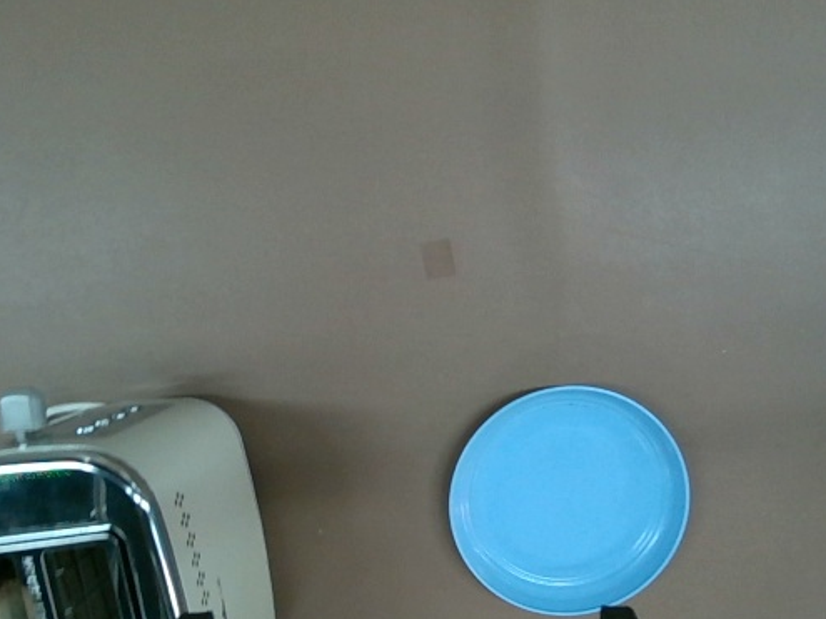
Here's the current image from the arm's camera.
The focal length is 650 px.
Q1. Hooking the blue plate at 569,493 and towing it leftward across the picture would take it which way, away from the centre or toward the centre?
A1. toward the centre

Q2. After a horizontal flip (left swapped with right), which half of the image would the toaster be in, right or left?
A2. right

